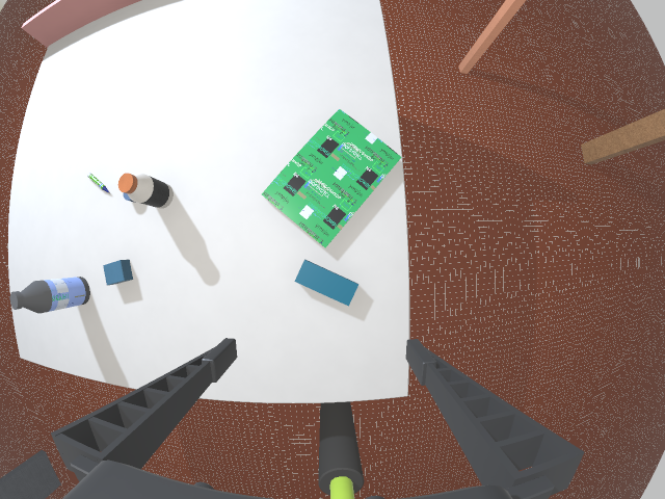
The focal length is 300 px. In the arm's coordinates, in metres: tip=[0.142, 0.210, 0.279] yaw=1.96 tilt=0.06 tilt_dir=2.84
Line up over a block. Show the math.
Block: at (326, 282)
Spot straight below the gripper: (323, 290)
Offset right in the image ≈ 0.005 m
Offset up in the image ≈ 0.013 m
Image right, in the arm's axes = (cos(yaw), sin(yaw)) = (cos(1.96), sin(1.96)) = (-0.379, 0.925)
Image up, in the arm's axes = (-sin(yaw), cos(yaw)) = (-0.925, -0.379)
Move = offset right × image right + offset up × image up = 0.005 × (-0.379, 0.925) + 0.013 × (-0.925, -0.379) = (-0.014, 0.000) m
Goal = tip + move = (0.142, 0.210) + (-0.014, 0.000) = (0.128, 0.210) m
Distance to move = √((-0.014)² + 0.000²) = 0.014 m
Already lined up (within 0.02 m)? 0.014 < 0.02, so yes
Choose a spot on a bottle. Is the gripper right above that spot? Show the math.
Bottle: at (145, 189)
Spot straight below the gripper: (323, 290)
Offset right in the image ≈ -0.272 m
Offset up in the image ≈ 0.156 m
Image right, in the arm's axes = (cos(yaw), sin(yaw)) = (cos(1.96), sin(1.96)) = (-0.379, 0.925)
Image up, in the arm's axes = (-sin(yaw), cos(yaw)) = (-0.925, -0.379)
Move = offset right × image right + offset up × image up = -0.272 × (-0.379, 0.925) + 0.156 × (-0.925, -0.379) = (-0.041, -0.311) m
Goal = tip + move = (0.142, 0.210) + (-0.041, -0.311) = (0.101, -0.101) m
Distance to move = √((-0.041)² + (-0.311)²) = 0.314 m
Lined up (within 0.02 m)? 0.314 ≥ 0.02, so no
